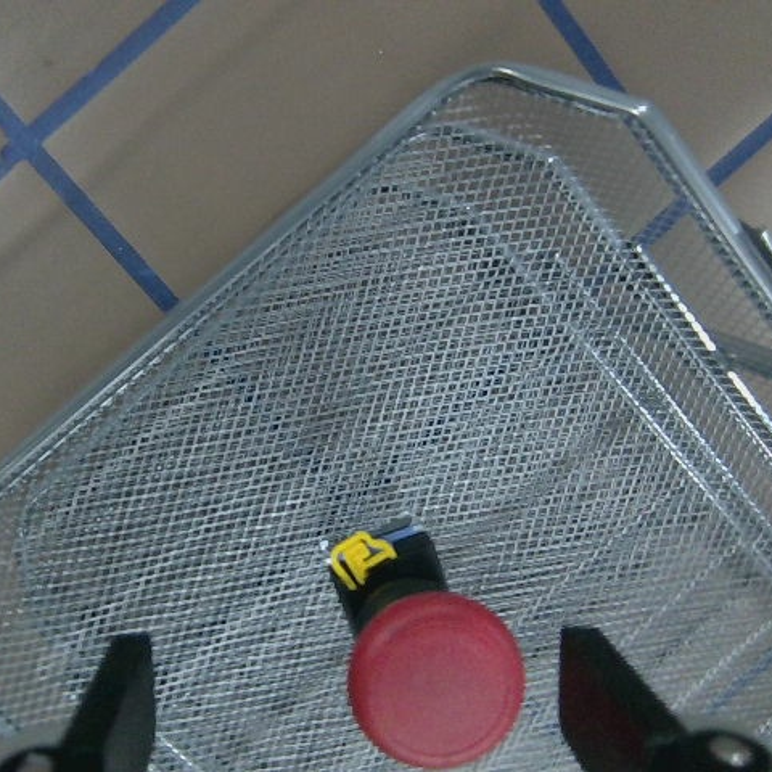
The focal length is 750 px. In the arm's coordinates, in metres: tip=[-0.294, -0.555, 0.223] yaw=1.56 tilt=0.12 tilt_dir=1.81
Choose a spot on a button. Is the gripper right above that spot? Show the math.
Button: at (430, 669)
Going straight down, the gripper lands at: (275, 471)
Error right in the picture ≈ 0.019 m
Error up in the picture ≈ -0.010 m
Picture right, in the arm's axes = (cos(yaw), sin(yaw)) = (cos(1.56), sin(1.56)) = (0.011, 1.000)
Picture up, in the arm's axes = (-sin(yaw), cos(yaw)) = (-1.000, 0.011)
Move = error right * picture right + error up * picture up = 0.019 * (0.011, 1.000) + (-0.010) * (-1.000, 0.011) = (0.010, 0.019) m
Goal = tip + move = (-0.294, -0.555) + (0.010, 0.019) = (-0.284, -0.536) m
Distance to move = sqrt(0.010^2 + 0.019^2) = 0.021 m
Lined up (within 0.02 m)? 0.021 >= 0.02, so no
